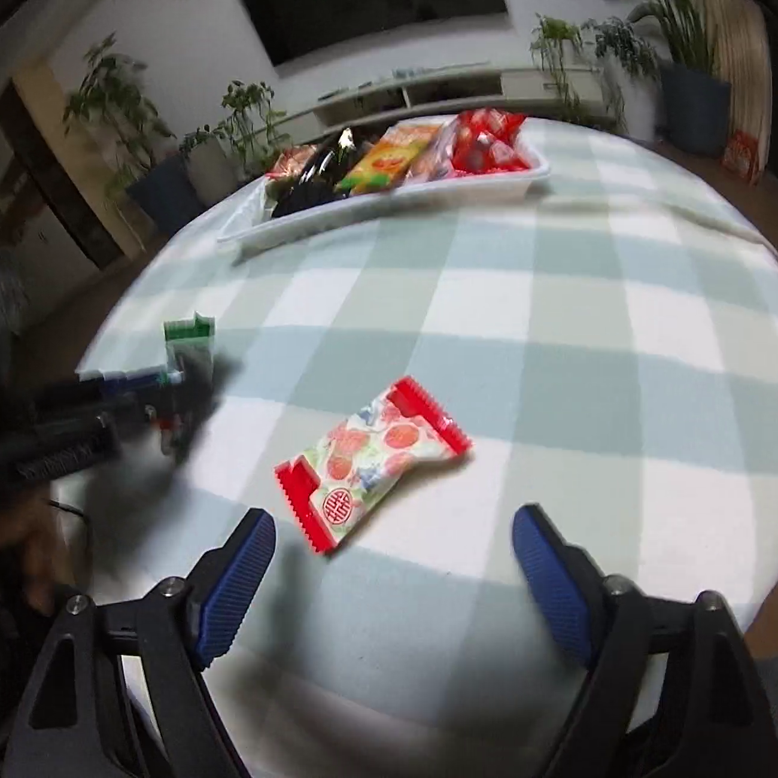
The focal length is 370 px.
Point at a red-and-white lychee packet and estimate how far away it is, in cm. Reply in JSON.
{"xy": [334, 482], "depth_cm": 13.6}
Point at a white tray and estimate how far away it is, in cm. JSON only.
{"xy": [487, 185], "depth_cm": 22.2}
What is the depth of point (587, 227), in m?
0.203
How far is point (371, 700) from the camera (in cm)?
9.6
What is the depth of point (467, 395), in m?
0.156
